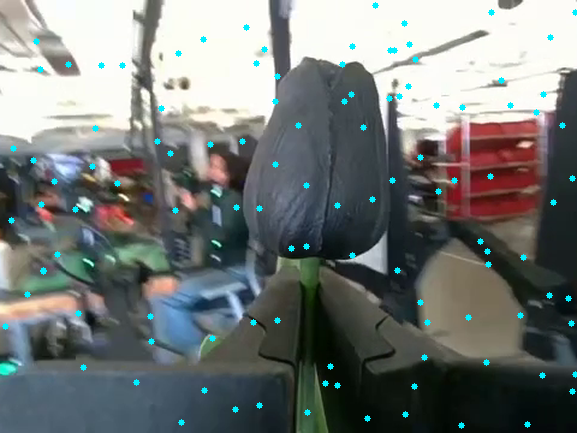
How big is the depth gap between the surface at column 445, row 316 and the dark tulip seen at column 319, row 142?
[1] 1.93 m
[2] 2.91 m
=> 2
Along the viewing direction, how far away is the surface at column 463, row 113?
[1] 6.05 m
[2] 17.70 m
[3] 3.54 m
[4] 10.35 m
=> 3
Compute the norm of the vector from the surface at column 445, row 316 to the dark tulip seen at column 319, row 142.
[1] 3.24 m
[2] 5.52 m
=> 1
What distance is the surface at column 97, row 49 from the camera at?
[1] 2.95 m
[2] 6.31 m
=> 1
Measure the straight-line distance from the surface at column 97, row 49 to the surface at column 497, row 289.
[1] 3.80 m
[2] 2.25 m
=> 1
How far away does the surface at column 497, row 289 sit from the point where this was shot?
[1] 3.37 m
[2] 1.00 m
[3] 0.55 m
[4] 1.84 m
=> 1
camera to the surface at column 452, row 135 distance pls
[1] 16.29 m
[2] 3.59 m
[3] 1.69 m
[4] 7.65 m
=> 2
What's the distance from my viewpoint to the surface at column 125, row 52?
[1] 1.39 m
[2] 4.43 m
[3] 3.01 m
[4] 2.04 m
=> 3
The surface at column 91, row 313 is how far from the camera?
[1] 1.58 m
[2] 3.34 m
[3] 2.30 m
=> 1
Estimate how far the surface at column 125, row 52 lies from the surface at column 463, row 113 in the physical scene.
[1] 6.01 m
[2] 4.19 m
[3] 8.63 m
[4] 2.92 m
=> 4
